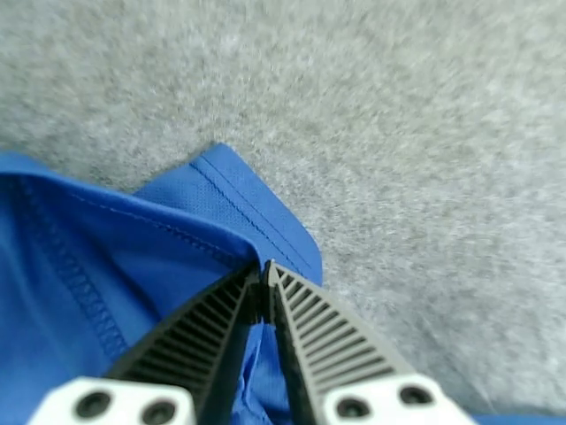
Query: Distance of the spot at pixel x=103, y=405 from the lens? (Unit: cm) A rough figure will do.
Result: about 7 centimeters
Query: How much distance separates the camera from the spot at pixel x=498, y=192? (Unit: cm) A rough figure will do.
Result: about 20 centimeters
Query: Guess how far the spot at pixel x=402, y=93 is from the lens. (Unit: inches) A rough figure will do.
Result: about 8 inches
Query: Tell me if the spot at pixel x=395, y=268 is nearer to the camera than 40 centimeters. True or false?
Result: true
